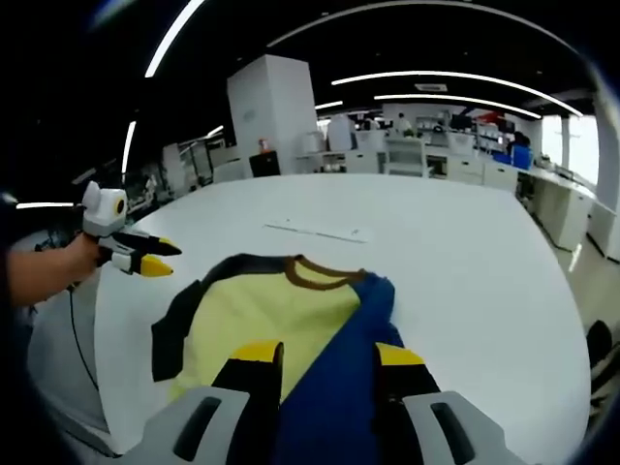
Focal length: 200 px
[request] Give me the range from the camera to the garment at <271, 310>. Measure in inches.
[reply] approximately 10.0 inches
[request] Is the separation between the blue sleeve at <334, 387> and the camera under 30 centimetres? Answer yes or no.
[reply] yes
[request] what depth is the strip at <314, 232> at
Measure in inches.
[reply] approximately 18.1 inches
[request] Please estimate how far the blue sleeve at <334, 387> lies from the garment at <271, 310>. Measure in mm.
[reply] approximately 145 millimetres
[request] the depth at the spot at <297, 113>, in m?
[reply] approximately 2.749 metres
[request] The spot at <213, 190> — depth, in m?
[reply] approximately 1.314 metres
